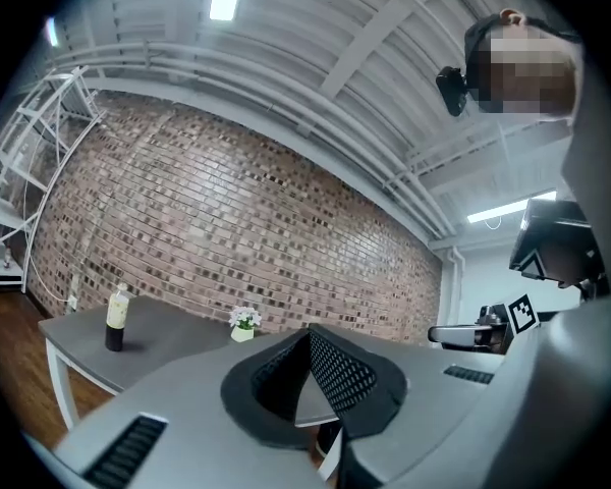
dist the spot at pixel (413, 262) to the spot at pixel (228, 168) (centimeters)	265
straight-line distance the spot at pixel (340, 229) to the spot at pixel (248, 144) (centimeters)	119
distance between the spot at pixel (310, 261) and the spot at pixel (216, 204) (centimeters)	87
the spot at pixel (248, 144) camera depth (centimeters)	122
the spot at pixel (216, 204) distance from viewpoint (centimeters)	105
